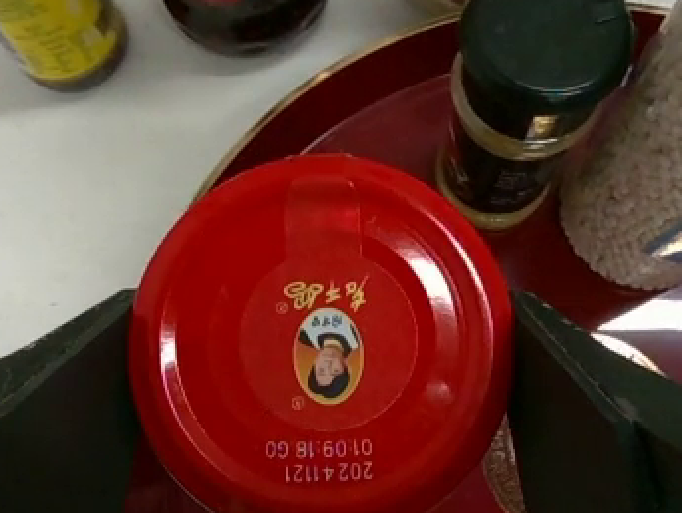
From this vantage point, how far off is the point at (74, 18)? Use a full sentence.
The z-distance from the camera to the point at (74, 18) is 0.258 m.
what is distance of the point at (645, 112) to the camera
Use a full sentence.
In camera coordinates, the point at (645, 112) has a depth of 0.185 m.
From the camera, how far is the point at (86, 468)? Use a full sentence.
Along the camera's viewing axis, the point at (86, 468) is 0.116 m out.
